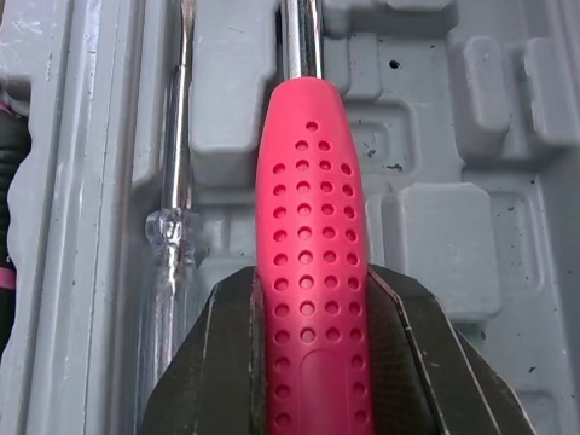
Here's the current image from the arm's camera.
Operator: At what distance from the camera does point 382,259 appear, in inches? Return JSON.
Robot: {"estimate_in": 4.0}
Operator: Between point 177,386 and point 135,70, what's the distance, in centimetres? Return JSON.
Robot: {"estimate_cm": 7.7}
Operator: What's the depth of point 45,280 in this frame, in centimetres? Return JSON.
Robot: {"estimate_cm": 9.6}
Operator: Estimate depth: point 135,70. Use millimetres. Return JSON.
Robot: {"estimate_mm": 111}
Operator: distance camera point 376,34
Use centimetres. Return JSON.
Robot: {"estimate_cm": 11.8}
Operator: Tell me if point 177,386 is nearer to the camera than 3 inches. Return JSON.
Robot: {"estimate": true}
